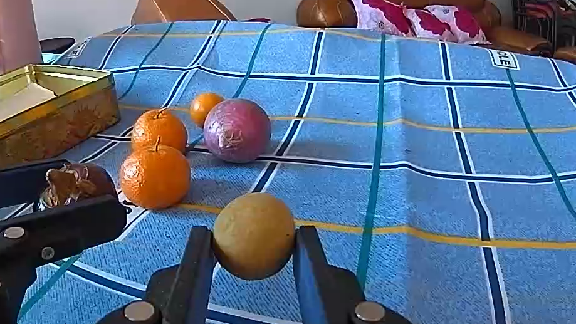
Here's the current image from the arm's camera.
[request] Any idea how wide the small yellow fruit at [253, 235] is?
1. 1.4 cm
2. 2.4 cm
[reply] 2. 2.4 cm
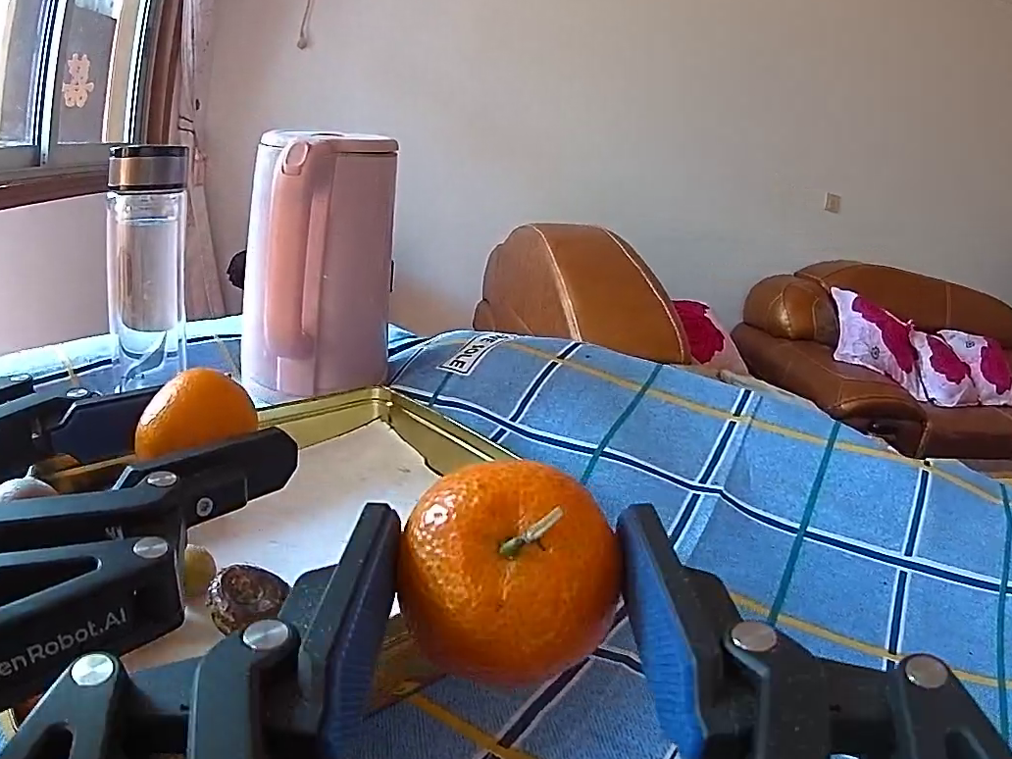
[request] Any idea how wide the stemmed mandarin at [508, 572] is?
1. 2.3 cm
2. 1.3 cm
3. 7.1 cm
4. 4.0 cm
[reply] 4. 4.0 cm
